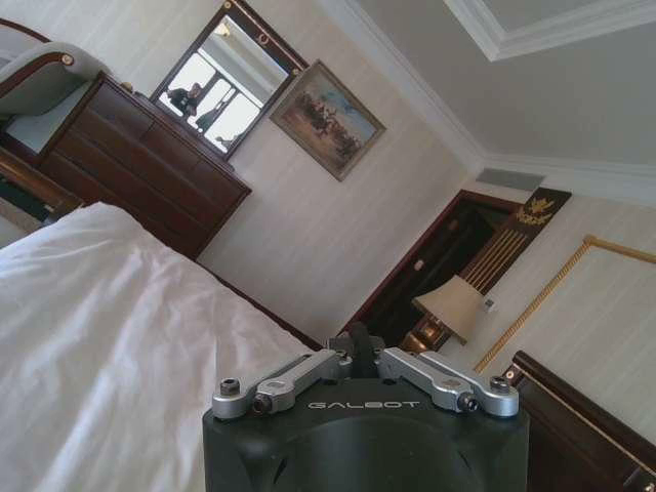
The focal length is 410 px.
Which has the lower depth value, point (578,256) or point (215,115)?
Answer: Point (578,256).
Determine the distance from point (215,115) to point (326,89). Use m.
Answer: 0.90 m.
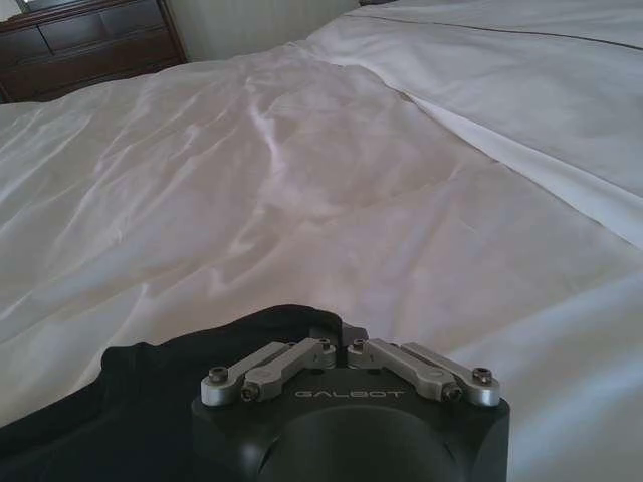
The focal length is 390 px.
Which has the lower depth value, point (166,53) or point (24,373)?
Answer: Point (24,373).
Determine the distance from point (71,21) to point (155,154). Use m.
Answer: 2.41 m.
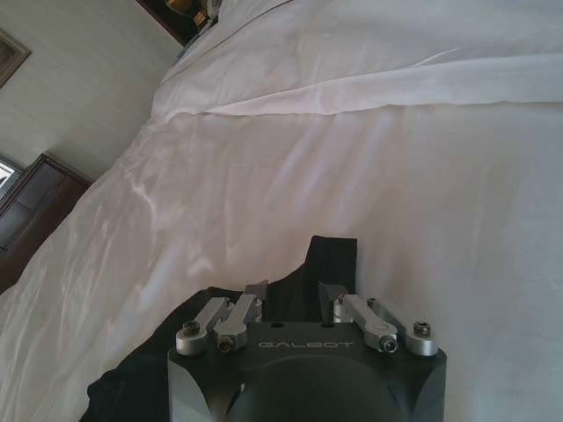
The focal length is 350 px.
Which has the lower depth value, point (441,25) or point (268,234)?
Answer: Point (441,25).
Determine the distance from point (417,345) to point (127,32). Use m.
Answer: 3.72 m.
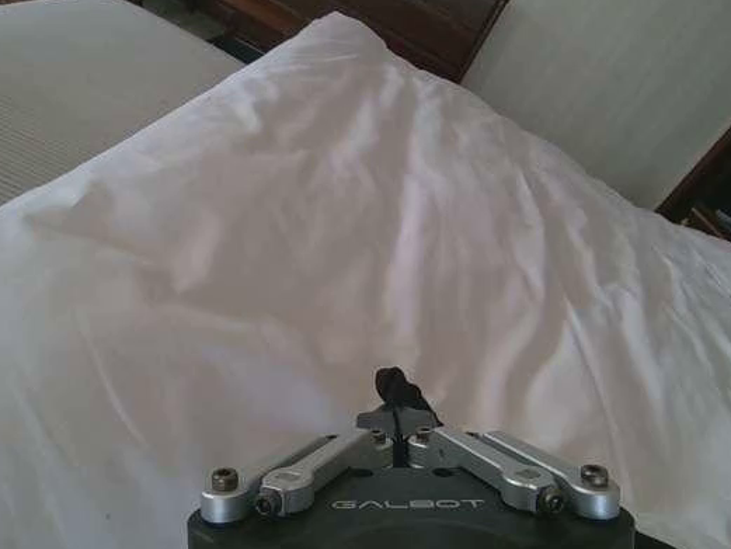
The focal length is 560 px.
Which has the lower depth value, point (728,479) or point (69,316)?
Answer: Point (69,316).
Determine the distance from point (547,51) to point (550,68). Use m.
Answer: 0.09 m.
